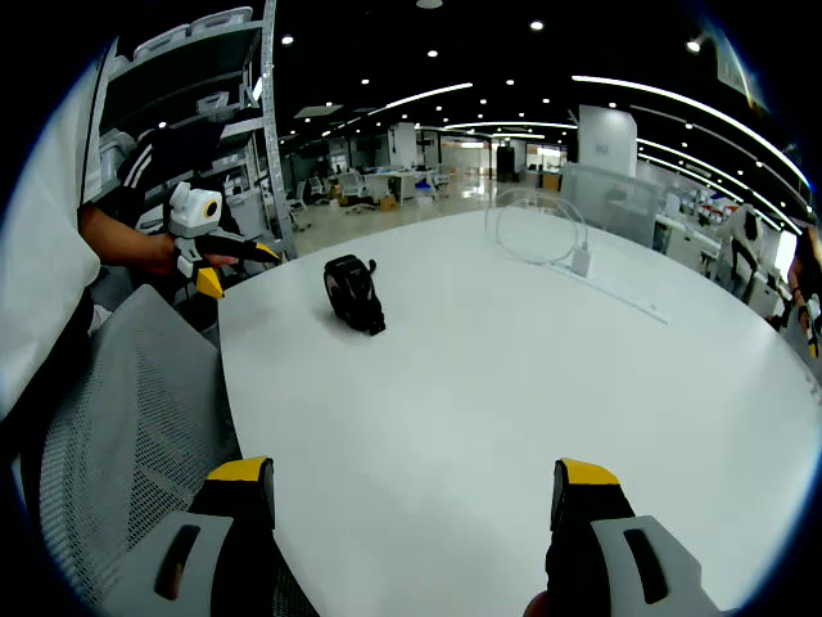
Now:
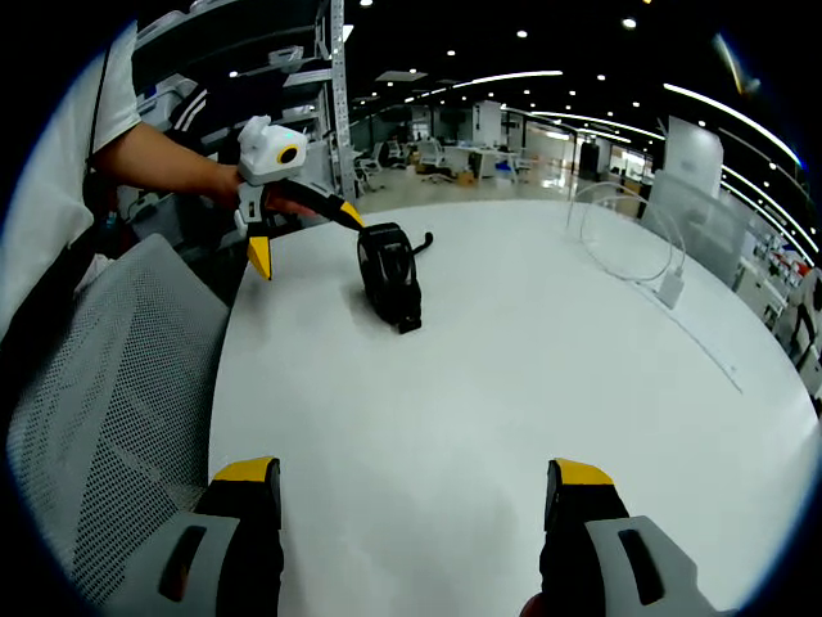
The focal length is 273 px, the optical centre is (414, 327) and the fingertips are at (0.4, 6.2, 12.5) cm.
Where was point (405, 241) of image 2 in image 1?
[362, 266]
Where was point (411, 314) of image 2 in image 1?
[376, 319]
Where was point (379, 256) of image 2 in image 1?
[347, 280]
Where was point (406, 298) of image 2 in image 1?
[371, 309]
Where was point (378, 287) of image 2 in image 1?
[348, 305]
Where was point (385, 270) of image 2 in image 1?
[353, 290]
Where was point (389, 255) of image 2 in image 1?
[355, 278]
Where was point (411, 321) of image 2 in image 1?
[378, 325]
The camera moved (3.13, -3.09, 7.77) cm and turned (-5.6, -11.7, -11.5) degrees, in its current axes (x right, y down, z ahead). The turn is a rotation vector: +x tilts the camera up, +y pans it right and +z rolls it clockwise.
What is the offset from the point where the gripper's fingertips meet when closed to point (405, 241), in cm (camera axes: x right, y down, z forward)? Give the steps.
Same point in image 1: (362, 266)
Lens distortion: small
Without the rotation = (362, 266) rotated by (5.6, 11.7, 11.5) degrees = (433, 235)
Parallax in x = 433 - 405 = 28 px
Pixels from centre = 433 - 414 = 19 px
Depth = (focal length × move right - pixels from centre × move ahead) / parallax = (273 × 3.13 - 19 × 7.77) / 28 = (854.49 - 147.63) / 28 = 706.86 / 28 = 25.2 cm
Right of the camera ≈ -0.9 cm
Down from the camera ≈ -8.3 cm
From the fingertips = (right, down, depth) - fingertips = (-0.9, -8.3, 25.2) - (0.4, 6.2, 12.5) = (-1.3, -14.5, 12.7) cm
Would closing now pinch that exact spot? no
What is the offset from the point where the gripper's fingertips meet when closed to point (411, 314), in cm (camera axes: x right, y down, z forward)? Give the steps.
Same point in image 1: (376, 319)
Lens distortion: small
Without the rotation = (376, 319) rotated by (5.6, 11.7, 11.5) degrees = (437, 291)
Parallax in x = 437 - 411 = 26 px
Pixels from centre = 437 - 414 = 23 px
Depth = (focal length × move right - pixels from centre × move ahead) / parallax = (273 × 3.13 - 23 × 7.77) / 26 = (854.49 - 178.71) / 26 = 675.78 / 26 = 26.0 cm
Right of the camera = (x - centre x) × depth / focal length = (411 - 414) × 26.0 / 273 = -0.3 cm
Down from the camera = (y - centre y) × depth / focal length = (314 - 327) × 26.0 / 273 = -1.2 cm
From the fingertips = (right, down, depth) - fingertips = (-0.3, -1.2, 26.0) - (0.4, 6.2, 12.5) = (-0.7, -7.4, 13.5) cm
Would closing now pinch that exact spot? no
